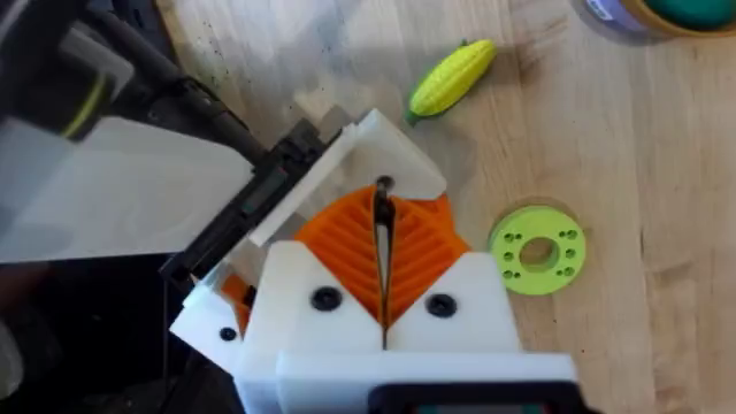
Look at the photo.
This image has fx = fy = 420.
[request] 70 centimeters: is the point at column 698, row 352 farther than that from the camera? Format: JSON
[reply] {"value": false}
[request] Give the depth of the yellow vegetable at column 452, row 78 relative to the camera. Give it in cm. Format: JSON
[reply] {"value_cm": 34}
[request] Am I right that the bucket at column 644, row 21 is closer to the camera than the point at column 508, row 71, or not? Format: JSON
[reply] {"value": true}
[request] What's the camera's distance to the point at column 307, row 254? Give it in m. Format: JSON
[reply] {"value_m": 0.17}
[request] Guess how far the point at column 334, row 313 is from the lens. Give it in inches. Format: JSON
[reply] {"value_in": 6}
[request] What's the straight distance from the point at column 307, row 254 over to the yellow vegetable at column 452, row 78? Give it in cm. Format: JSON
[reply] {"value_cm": 23}
